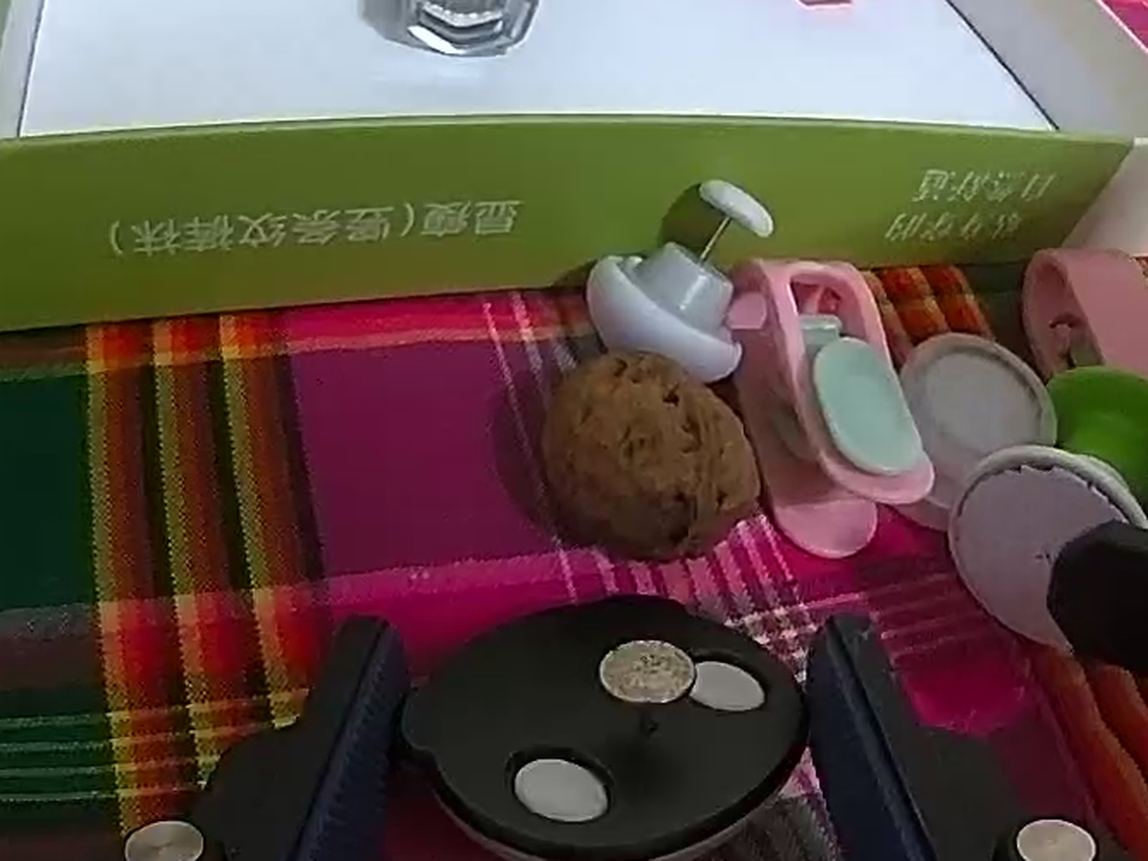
Once the photo is flipped top to bottom, which side of the frame holds the white jar, right or left?
right

Imagine a barrier running down the left edge of the frame. Which would be nearer to it sideways, the white jar or the walnut?
the walnut

If a second camera were placed far out along the first camera's view direction, facing back at it, which object would it see as more distant, the round black disc or the white jar?
the round black disc

To touch the white jar, would the camera have to travel farther than the round black disc is from it?
yes

If this photo were flipped vertically, which side would the green box located at <298, 233> be on, right or left?
left

